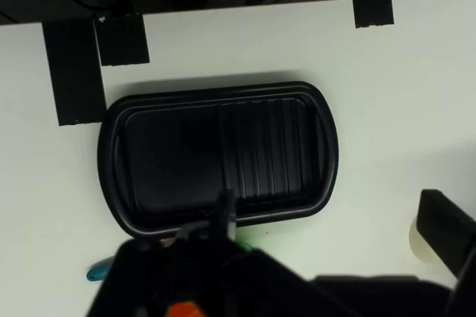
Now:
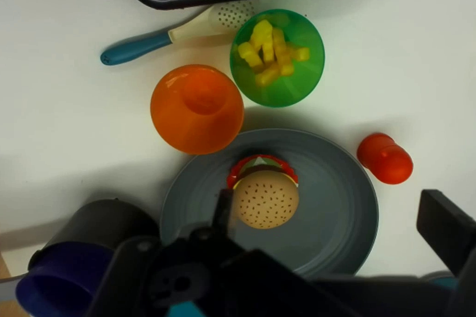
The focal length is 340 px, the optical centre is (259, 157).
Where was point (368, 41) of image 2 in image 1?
[318, 250]
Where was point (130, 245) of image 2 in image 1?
on the gripper
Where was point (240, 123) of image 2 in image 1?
out of view
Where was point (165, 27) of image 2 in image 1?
hidden
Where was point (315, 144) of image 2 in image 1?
out of view
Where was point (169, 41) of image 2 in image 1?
hidden
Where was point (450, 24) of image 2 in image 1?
[381, 235]
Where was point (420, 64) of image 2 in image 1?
[362, 265]
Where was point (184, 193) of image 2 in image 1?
out of view
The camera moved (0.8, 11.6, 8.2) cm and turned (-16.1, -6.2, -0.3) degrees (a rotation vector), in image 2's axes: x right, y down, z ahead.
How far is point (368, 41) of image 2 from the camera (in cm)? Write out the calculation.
In image 1: (318, 250)
Lens distortion: small
Corrected for the turn = (318, 250) rotated by (16.1, 6.2, 0.3) degrees = (354, 154)
Parallax in y = 154 - 41 = 113 px
Pixels from centre = 154 - 157 = -3 px
Depth = (focal length × move down - pixels from centre × move ahead) / parallax = (340 × 11.6 - (-3) × 8.2) / 113 = (3944 - (-24.6)) / 113 = 3968.6 / 113 = 35.1 cm
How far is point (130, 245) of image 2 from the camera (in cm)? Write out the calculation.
In image 1: it moves with the camera, so can't triangulate
Depth ≈ 10.6 cm
